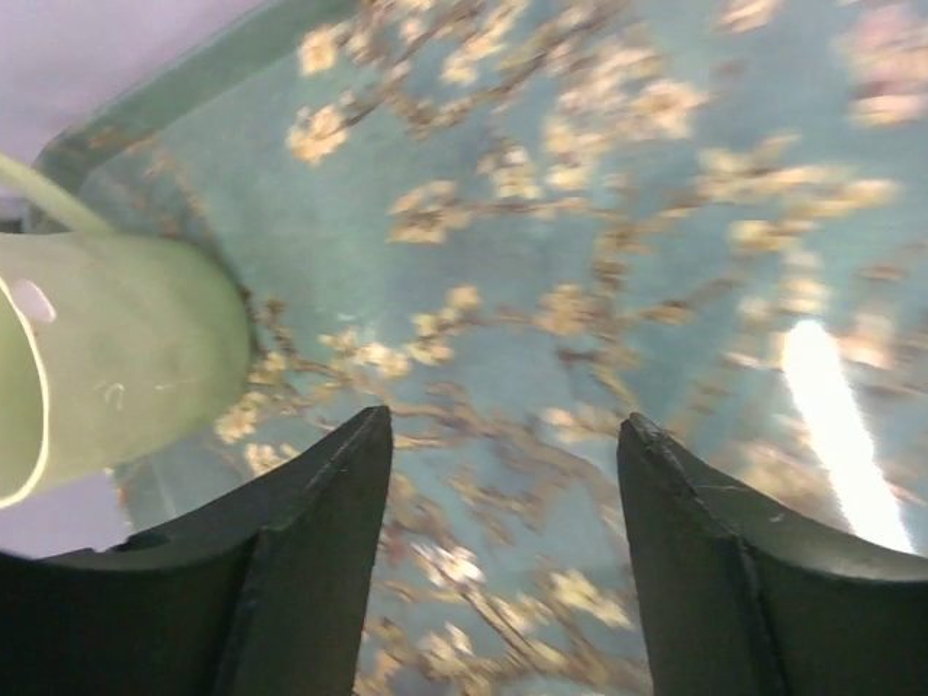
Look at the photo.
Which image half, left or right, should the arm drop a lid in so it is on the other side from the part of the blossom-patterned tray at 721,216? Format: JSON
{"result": "left"}

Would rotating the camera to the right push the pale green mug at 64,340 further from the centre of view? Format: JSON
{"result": "yes"}

